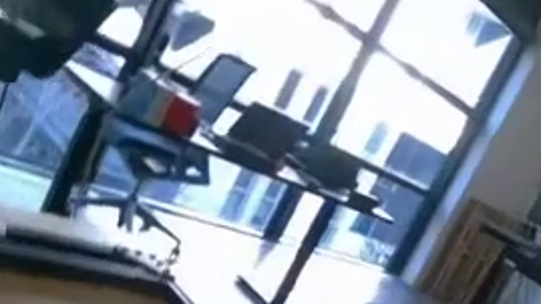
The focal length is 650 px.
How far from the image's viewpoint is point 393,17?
4348mm

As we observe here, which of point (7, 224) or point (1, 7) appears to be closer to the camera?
point (1, 7)

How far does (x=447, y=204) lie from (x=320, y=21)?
1.694 meters

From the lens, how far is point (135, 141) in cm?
311.6

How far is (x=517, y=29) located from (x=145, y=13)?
102.04 inches

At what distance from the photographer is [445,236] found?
4753 millimetres

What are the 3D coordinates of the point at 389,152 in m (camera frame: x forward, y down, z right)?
(4.661, 0.002, 0.863)

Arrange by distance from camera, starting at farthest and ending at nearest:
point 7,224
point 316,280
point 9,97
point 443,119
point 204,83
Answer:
point 443,119 → point 316,280 → point 204,83 → point 9,97 → point 7,224

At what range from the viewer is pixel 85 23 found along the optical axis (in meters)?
0.263

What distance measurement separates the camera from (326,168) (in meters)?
3.132

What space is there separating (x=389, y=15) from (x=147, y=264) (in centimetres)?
379.3

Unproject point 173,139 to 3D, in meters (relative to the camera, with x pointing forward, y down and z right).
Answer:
(2.401, -0.038, -0.338)

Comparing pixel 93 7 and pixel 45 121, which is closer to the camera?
pixel 93 7

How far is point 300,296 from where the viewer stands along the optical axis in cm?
386.5

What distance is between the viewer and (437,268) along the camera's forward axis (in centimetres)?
476.3

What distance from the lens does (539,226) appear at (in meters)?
3.660

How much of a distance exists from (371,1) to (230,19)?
961 mm

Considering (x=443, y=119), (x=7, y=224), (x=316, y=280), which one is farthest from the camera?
(x=443, y=119)

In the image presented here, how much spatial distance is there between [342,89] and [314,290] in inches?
52.69

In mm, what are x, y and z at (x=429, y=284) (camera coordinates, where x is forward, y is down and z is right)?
(4775, 1006, 1212)

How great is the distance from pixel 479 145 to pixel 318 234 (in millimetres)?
1885

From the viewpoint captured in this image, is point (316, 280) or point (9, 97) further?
point (316, 280)

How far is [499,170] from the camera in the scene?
15.369ft
